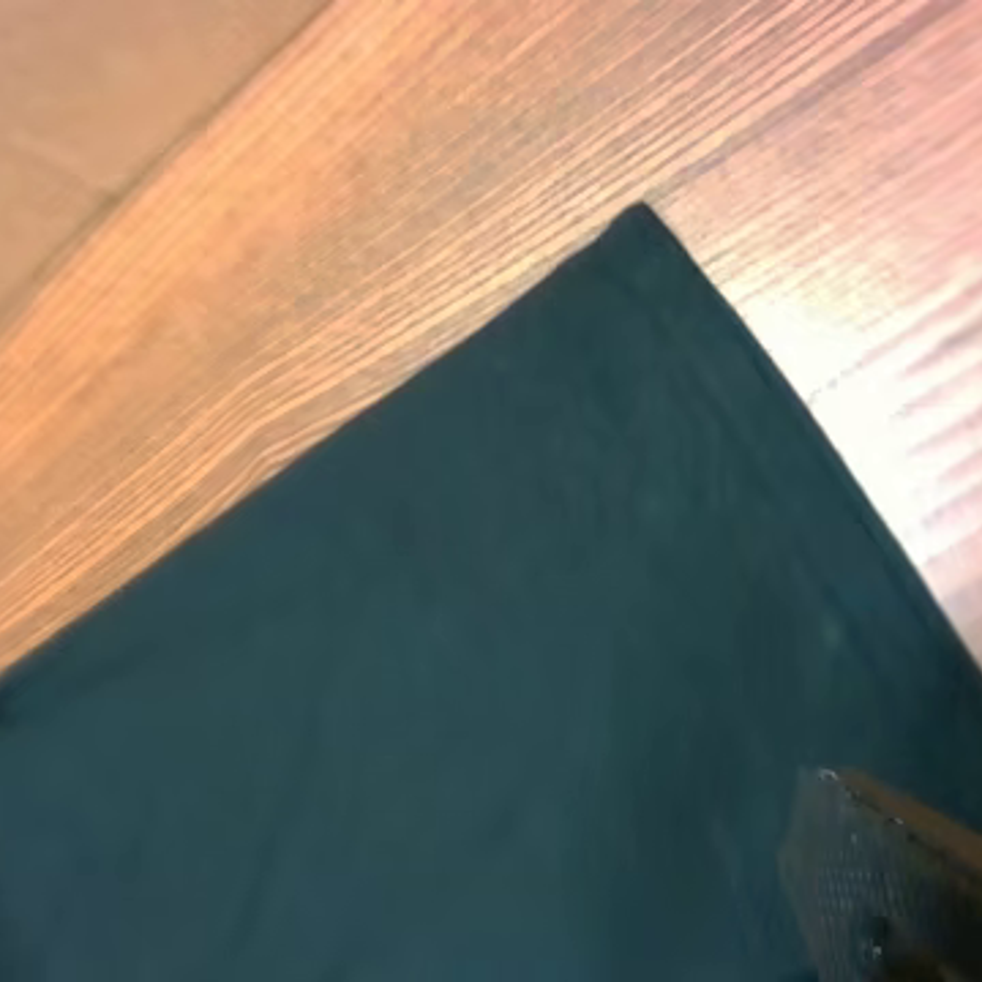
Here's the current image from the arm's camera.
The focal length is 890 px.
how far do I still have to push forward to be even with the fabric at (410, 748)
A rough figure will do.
19 cm
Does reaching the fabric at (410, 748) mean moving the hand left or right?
right
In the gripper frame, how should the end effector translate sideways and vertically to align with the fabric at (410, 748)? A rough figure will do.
1 cm right; 16 cm down
